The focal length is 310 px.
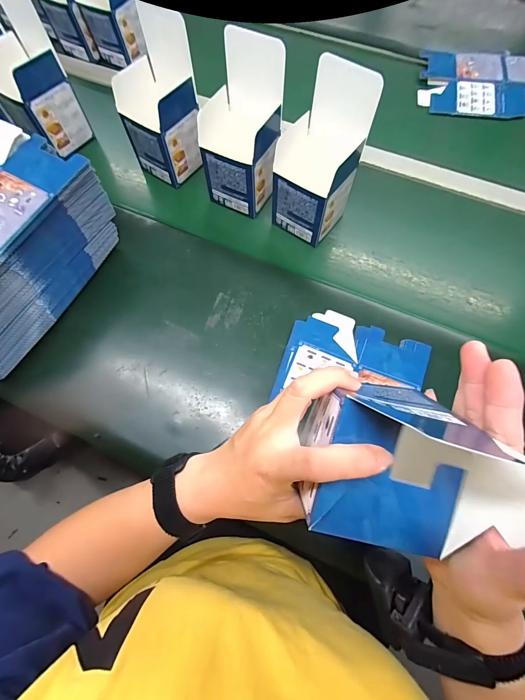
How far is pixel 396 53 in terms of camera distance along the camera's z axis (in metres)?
0.595

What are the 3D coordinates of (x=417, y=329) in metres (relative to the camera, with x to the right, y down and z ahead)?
(0.210, -0.028, 0.426)

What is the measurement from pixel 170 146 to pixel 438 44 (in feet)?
1.954

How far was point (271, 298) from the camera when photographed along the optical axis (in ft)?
1.433

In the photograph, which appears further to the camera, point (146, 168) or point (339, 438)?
point (146, 168)

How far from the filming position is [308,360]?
394mm

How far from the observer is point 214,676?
175 millimetres

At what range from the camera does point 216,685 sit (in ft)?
0.565

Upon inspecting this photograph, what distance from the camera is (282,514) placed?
0.212 m

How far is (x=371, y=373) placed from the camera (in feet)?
1.287

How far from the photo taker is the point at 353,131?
1.155ft

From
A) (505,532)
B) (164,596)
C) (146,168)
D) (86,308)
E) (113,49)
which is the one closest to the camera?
(505,532)

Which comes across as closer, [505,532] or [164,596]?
[505,532]

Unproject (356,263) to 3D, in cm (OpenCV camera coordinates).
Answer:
(13.8, -12.8, 46.5)

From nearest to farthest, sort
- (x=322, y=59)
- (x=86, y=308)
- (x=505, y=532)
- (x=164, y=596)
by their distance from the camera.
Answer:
(x=505, y=532) < (x=164, y=596) < (x=322, y=59) < (x=86, y=308)

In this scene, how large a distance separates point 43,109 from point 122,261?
0.251 m

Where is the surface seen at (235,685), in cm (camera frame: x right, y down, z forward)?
(-1.5, 18.7, 17.5)

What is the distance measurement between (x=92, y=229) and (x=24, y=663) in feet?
1.365

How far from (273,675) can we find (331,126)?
0.485 metres

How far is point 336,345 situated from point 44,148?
0.410 meters

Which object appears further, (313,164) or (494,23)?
(494,23)

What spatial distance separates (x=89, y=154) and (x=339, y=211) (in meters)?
0.440

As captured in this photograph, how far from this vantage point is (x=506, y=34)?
0.601m
